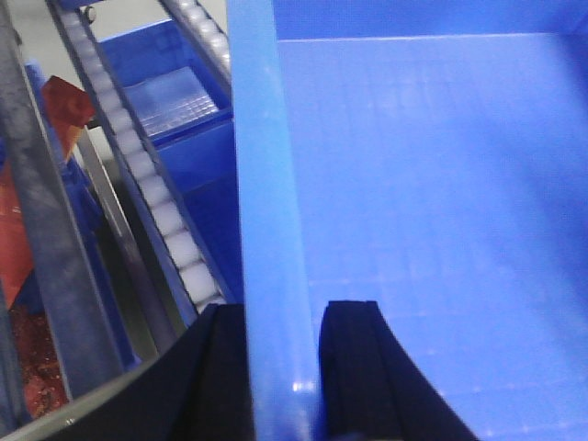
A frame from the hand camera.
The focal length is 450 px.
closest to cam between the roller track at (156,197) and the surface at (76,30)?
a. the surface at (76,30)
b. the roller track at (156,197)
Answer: b. the roller track at (156,197)
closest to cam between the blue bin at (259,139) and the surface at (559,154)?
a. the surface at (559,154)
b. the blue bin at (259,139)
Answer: b. the blue bin at (259,139)
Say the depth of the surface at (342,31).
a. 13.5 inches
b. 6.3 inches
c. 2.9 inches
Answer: a. 13.5 inches
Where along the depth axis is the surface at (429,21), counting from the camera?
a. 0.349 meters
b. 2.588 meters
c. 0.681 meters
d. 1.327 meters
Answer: a. 0.349 meters
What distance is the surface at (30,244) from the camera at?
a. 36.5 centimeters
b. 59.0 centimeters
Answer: a. 36.5 centimeters
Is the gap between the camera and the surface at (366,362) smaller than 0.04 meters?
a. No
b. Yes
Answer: a. No
